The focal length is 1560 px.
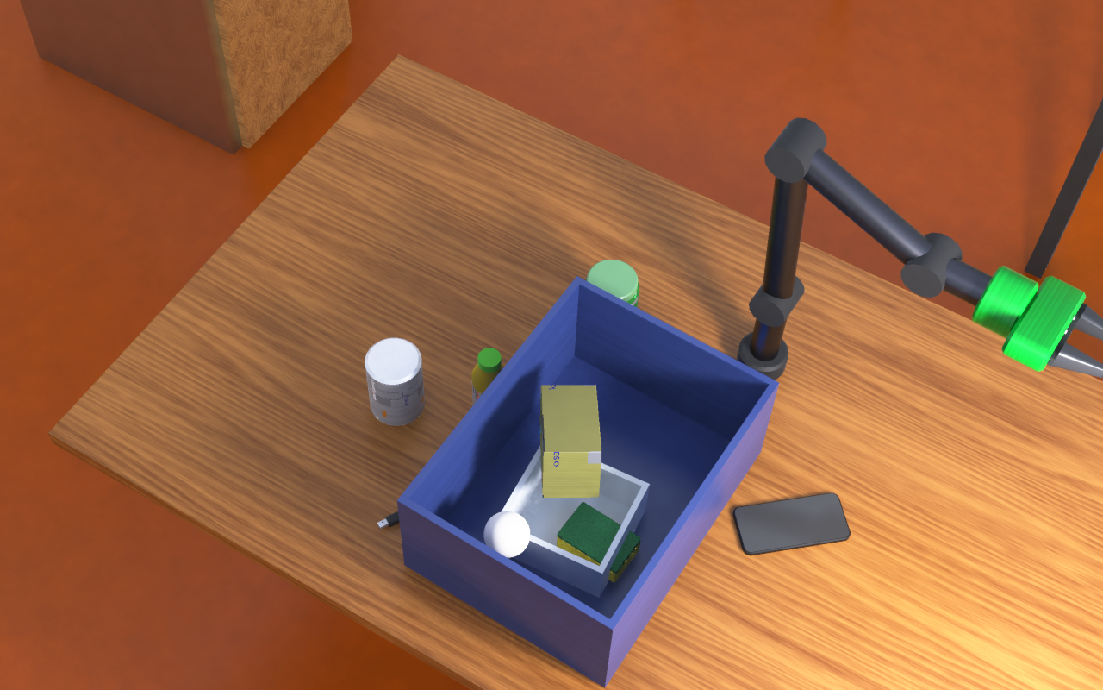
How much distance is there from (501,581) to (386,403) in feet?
1.092

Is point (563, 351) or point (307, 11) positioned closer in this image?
point (563, 351)

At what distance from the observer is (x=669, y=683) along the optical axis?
190.7 cm

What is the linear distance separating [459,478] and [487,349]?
170 mm

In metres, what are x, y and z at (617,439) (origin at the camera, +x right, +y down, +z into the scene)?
(0.089, 0.127, 2.098)

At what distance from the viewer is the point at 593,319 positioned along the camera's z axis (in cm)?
207.8

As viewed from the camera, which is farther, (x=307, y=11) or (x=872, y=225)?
(x=307, y=11)

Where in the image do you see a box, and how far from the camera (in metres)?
[570, 441], 1.899 metres

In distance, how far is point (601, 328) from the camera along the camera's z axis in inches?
82.00

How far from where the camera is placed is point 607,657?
182.7 cm

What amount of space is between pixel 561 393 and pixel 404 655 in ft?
2.830

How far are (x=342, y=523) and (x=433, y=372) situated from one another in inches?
10.26

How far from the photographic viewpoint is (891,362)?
2.184 metres

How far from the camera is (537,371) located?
6.748 feet

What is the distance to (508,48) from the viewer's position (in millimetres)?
3461

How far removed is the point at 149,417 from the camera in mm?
2102

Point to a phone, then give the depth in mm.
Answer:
[791, 523], 2026 mm

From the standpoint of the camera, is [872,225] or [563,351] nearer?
[872,225]

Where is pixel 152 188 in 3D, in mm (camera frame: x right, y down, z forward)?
(-821, -321, 3208)
